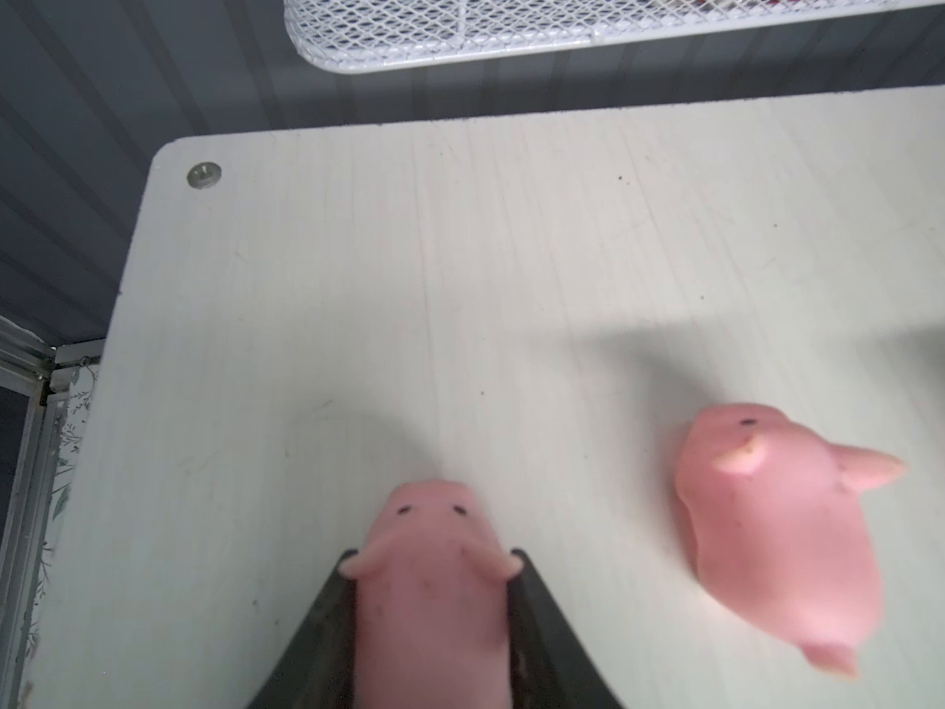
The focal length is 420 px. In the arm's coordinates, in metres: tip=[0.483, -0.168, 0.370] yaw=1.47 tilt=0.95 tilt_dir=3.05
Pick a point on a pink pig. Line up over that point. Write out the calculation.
Pink pig: at (432, 601)
Spot straight below the gripper: (428, 578)
Error right in the picture ≈ 0.001 m
Error up in the picture ≈ -0.003 m
Picture right, in the arm's axes = (cos(yaw), sin(yaw)) = (cos(1.47), sin(1.47)) = (0.101, 0.995)
Picture up, in the arm's axes = (-sin(yaw), cos(yaw)) = (-0.995, 0.101)
Move = error right × picture right + error up × picture up = 0.001 × (0.101, 0.995) + (-0.003) × (-0.995, 0.101) = (0.003, 0.001) m
Goal = tip + move = (0.483, -0.168) + (0.003, 0.001) = (0.486, -0.167) m
Length of the move = √(0.003² + 0.001²) = 0.003 m
Already lined up (within 0.02 m)? 0.003 < 0.02, so yes
